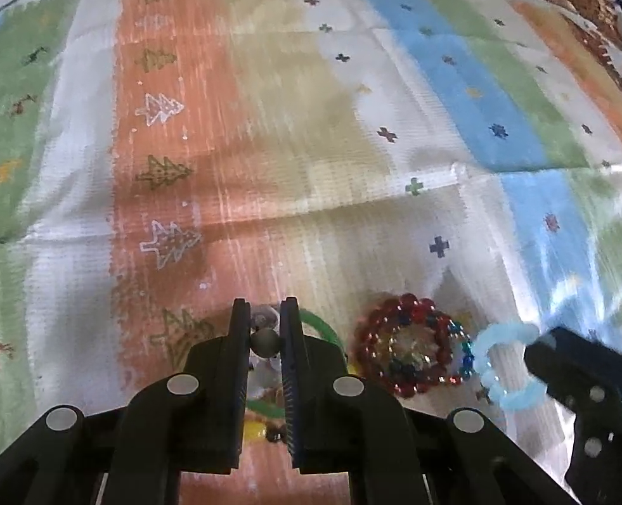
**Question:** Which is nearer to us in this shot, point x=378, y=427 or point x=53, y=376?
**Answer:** For point x=378, y=427 versus point x=53, y=376, closer to the camera is point x=378, y=427.

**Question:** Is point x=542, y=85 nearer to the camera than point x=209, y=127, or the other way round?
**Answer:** In this photo, of point x=209, y=127 and point x=542, y=85, the one closer to the camera is point x=209, y=127.

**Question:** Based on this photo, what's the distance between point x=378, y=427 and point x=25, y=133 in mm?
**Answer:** From point x=378, y=427 to point x=25, y=133 it is 355 mm.

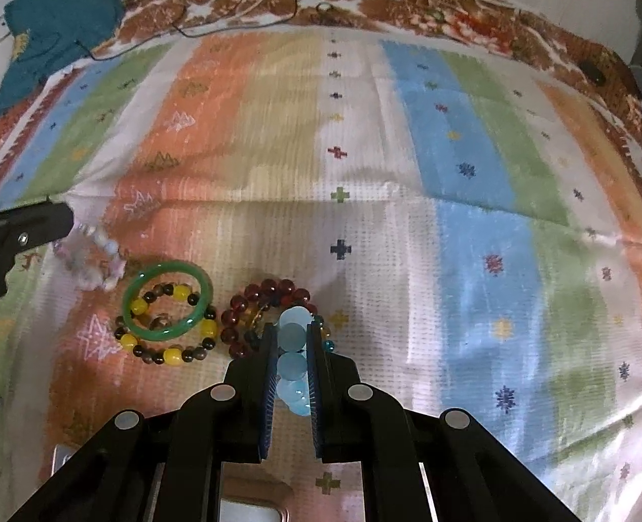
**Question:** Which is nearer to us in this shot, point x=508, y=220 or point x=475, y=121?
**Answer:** For point x=508, y=220 versus point x=475, y=121, closer to the camera is point x=508, y=220.

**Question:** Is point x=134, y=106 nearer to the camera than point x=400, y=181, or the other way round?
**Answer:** In this photo, of point x=400, y=181 and point x=134, y=106, the one closer to the camera is point x=400, y=181.

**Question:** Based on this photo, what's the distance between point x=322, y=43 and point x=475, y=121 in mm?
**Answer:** From point x=322, y=43 to point x=475, y=121 it is 277 mm.

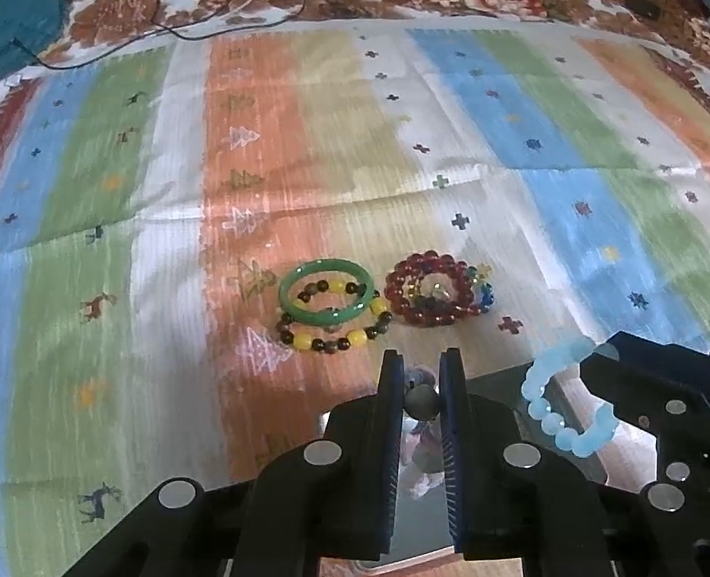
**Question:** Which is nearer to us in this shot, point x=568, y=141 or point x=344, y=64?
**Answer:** For point x=568, y=141 versus point x=344, y=64, closer to the camera is point x=568, y=141.

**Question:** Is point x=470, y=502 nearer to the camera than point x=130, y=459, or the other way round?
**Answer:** In this photo, of point x=130, y=459 and point x=470, y=502, the one closer to the camera is point x=470, y=502.

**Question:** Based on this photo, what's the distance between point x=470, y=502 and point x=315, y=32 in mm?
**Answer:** From point x=470, y=502 to point x=315, y=32 it is 728 mm.

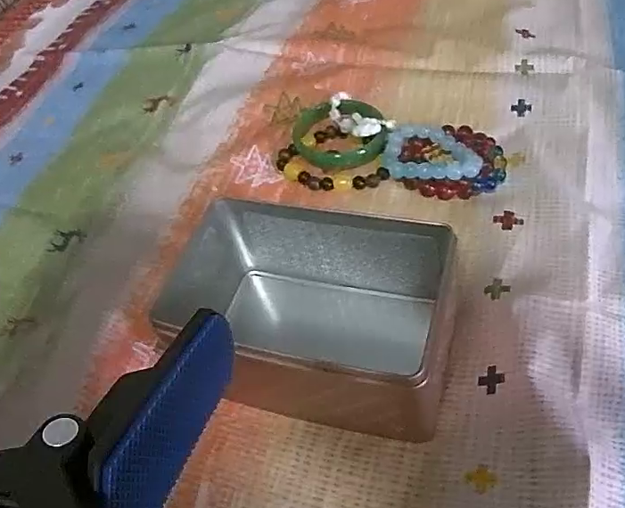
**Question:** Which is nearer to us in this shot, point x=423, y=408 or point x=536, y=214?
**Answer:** For point x=423, y=408 versus point x=536, y=214, closer to the camera is point x=423, y=408.

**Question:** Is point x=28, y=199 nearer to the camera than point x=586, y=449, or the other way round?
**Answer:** In this photo, of point x=586, y=449 and point x=28, y=199, the one closer to the camera is point x=586, y=449.

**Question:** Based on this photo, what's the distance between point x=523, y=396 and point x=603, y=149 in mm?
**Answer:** From point x=523, y=396 to point x=603, y=149 it is 207 mm.

